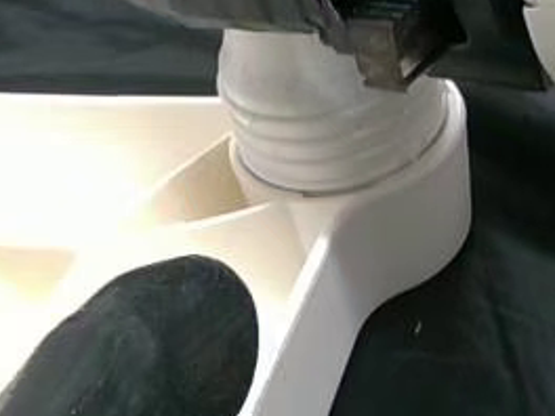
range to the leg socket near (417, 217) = 0.188 metres
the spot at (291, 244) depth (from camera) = 0.194 metres
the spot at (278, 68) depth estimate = 0.175 metres
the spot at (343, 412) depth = 0.174 metres
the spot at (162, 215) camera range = 0.215 metres
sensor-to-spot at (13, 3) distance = 0.362 metres
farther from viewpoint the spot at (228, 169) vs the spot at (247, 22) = the spot at (228, 169)
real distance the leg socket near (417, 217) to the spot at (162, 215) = 0.065 metres
